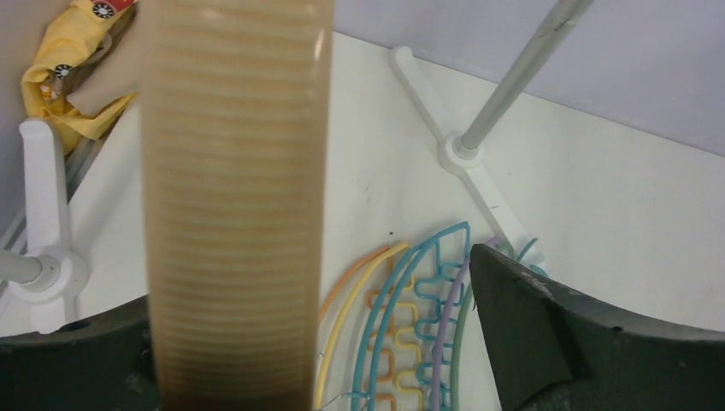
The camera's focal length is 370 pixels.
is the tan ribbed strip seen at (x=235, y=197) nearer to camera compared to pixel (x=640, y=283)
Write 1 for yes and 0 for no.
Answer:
1
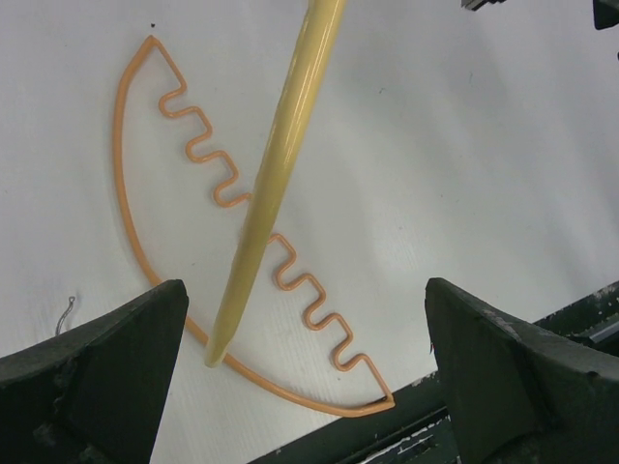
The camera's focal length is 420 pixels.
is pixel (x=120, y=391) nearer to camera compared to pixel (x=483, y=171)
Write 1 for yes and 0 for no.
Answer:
1
